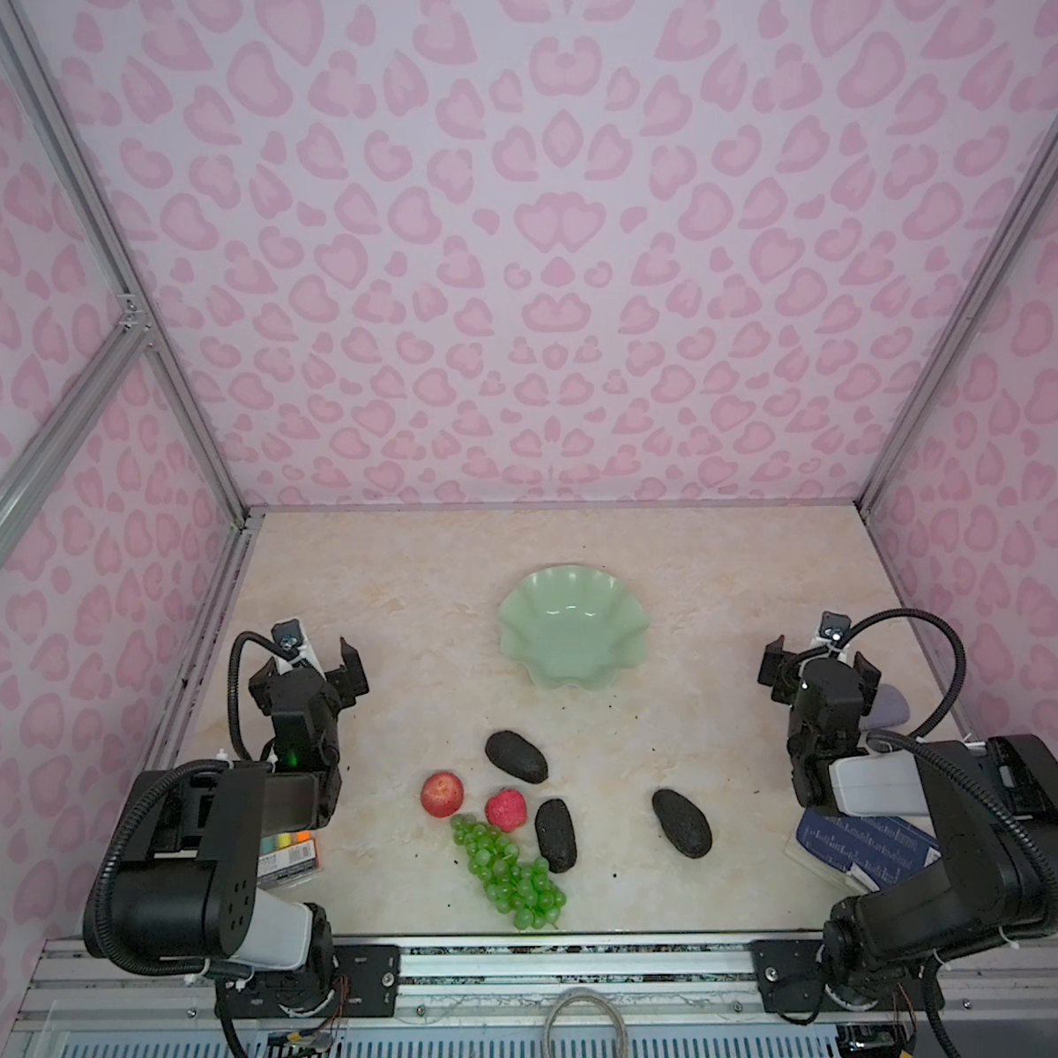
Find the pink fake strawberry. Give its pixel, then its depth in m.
(506, 810), 0.830 m
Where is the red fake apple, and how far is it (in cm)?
(442, 793), 84.6 cm
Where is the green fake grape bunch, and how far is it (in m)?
(526, 892), 0.760 m
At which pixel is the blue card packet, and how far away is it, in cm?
(872, 851), 82.1 cm
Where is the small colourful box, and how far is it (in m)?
(290, 854), 0.829 m
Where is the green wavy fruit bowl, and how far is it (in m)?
(568, 624), 1.055 m
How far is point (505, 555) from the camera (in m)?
1.168
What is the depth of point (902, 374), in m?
1.058
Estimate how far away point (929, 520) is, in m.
1.100
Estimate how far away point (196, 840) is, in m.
0.504
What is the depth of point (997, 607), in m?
0.957
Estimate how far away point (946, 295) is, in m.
0.960
